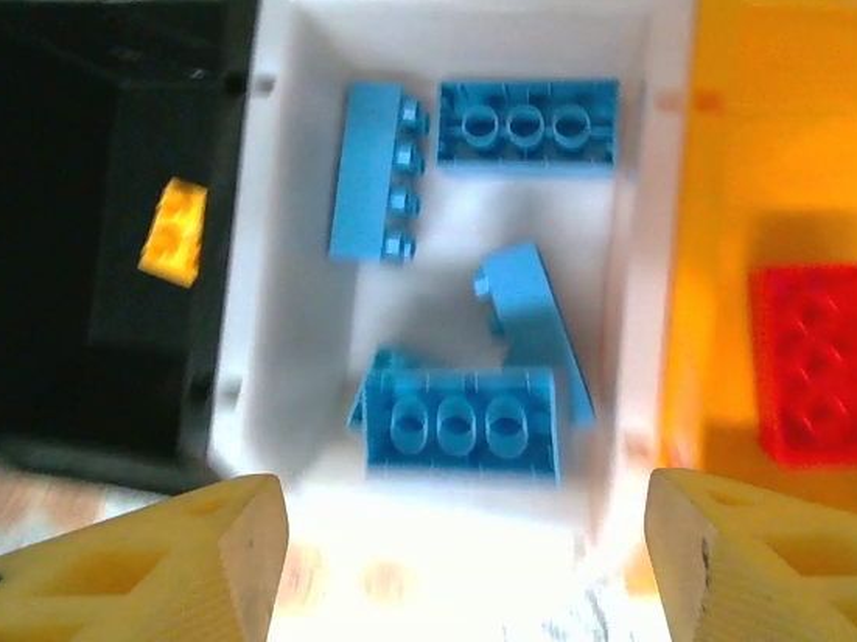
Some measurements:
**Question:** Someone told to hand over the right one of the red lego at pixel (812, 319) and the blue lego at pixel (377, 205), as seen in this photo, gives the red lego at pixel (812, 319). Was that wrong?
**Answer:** No.

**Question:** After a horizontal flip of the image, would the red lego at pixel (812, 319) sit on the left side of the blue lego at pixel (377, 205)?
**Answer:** Yes.

